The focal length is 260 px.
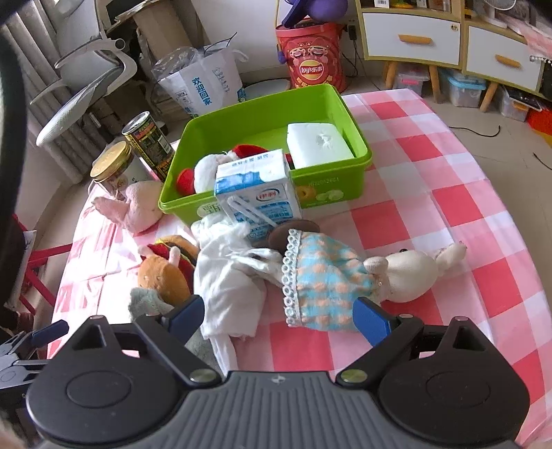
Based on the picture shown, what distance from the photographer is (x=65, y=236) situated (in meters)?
1.050

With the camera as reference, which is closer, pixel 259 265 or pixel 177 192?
pixel 259 265

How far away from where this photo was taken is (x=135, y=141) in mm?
329

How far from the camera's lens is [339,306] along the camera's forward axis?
0.184m

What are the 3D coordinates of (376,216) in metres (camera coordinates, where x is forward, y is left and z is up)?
(0.279, -0.113, 0.027)

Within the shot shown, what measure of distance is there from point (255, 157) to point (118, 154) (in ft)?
0.860

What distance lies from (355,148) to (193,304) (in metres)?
0.267

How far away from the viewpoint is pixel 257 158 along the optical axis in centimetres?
22.1

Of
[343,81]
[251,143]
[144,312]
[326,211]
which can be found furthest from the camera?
[343,81]

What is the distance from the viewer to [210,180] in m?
0.292

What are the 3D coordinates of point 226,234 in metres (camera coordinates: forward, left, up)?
(0.239, 0.049, 0.005)

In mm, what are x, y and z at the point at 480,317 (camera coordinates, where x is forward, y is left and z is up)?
(185, -198, -76)

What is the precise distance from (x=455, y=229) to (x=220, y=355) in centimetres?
28.1

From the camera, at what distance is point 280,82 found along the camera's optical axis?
3.794 feet

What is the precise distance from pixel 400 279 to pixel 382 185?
0.150m

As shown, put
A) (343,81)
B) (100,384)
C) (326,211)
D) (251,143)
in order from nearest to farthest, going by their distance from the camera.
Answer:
1. (100,384)
2. (326,211)
3. (251,143)
4. (343,81)

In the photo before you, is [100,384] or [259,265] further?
[259,265]

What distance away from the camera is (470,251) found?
22.3 cm

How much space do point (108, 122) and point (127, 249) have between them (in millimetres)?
1476

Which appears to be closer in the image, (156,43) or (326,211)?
(326,211)

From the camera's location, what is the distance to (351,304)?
181 mm

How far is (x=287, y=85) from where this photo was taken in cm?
112.5

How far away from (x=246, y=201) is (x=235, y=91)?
1077mm
